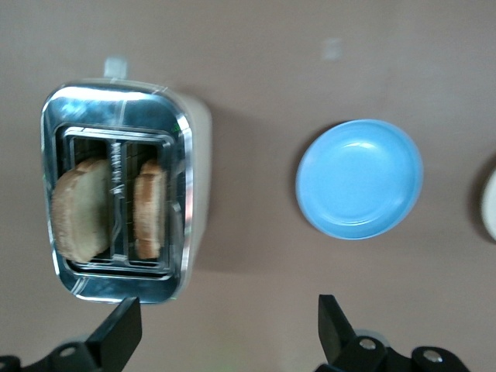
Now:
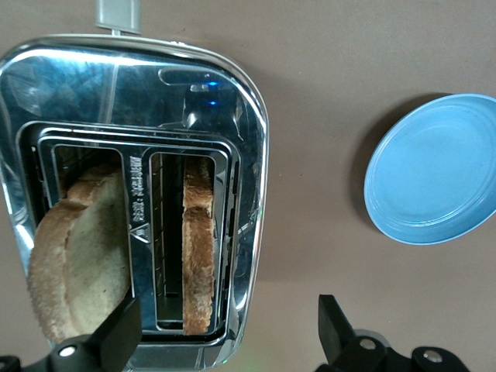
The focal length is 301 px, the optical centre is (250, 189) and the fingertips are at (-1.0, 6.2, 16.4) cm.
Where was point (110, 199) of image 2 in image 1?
[102, 173]
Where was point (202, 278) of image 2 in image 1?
[146, 209]
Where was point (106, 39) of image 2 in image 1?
[105, 81]
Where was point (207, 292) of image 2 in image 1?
[150, 220]
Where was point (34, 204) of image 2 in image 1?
[58, 172]
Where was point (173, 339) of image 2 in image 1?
[137, 274]
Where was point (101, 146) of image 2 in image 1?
[98, 138]
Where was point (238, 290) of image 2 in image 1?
[181, 248]
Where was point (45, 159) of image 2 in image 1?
[67, 145]
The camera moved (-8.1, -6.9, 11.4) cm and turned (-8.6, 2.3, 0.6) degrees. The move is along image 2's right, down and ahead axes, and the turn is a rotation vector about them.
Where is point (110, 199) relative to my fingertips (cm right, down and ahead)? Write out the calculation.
Same point in image 1: (102, 173)
Lens distortion: small
Without the rotation = (102, 173) rotated by (8.6, -2.3, -0.6) degrees = (83, 128)
Shift in y = 128 − 199 = -71 px
Pixels from centre = 128 − 189 = -61 px
Depth = (focal length × move down − pixels from centre × move ahead) ÷ shift = (301 × (-6.9) − (-61) × 11.4) ÷ (-71) = (-2076.9 − (-695.4)) ÷ (-71) = -1381.5 ÷ (-71) = 19.5 cm
Right of the camera = (x − centre x) × depth ÷ focal length = (110 − 250) × 19.5 ÷ 301 = -9.1 cm
Down from the camera = (y − centre y) × depth ÷ focal length = (199 − 189) × 19.5 ÷ 301 = 0.6 cm
Offset = (right, down, depth) − fingertips = (-9.1, 0.6, 19.5) − (-1.0, 6.2, 16.4) = (-8.1, -5.6, 3.1) cm
If I closed now, would that point be between the fingertips? no
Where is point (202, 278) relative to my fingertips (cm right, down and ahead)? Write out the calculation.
Same point in image 1: (146, 209)
Lens distortion: small
Without the rotation = (146, 209) rotated by (8.6, -2.3, -0.6) degrees = (132, 165)
Shift in y = 165 − 278 = -113 px
Pixels from centre = 165 − 189 = -24 px
Depth = (focal length × move down − pixels from centre × move ahead) ÷ shift = (301 × (-6.9) − (-24) × 11.4) ÷ (-113) = (-2076.9 − (-273.6)) ÷ (-113) = -1803.3 ÷ (-113) = 16.0 cm
Right of the camera = (x − centre x) × depth ÷ focal length = (202 − 250) × 16.0 ÷ 301 = -2.6 cm
Down from the camera = (y − centre y) × depth ÷ focal length = (278 − 189) × 16.0 ÷ 301 = 4.7 cm
Offset = (right, down, depth) − fingertips = (-2.6, 4.7, 16.0) − (-1.0, 6.2, 16.4) = (-1.6, -1.5, -0.4) cm
If I closed now, would that point be between the fingertips? maybe
